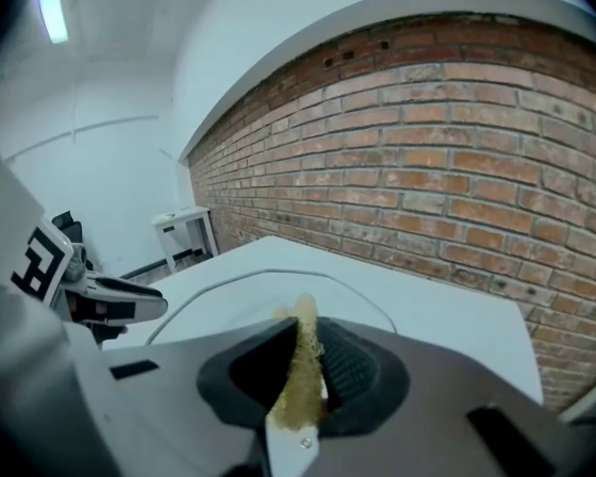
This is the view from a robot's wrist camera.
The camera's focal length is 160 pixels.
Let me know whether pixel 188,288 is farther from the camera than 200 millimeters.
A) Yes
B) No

A) Yes

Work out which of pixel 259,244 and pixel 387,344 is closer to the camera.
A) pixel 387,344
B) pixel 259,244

A) pixel 387,344

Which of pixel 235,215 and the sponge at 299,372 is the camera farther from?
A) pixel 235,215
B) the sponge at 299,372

A) pixel 235,215

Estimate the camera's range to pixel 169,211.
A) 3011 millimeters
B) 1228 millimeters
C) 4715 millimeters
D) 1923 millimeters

D) 1923 millimeters

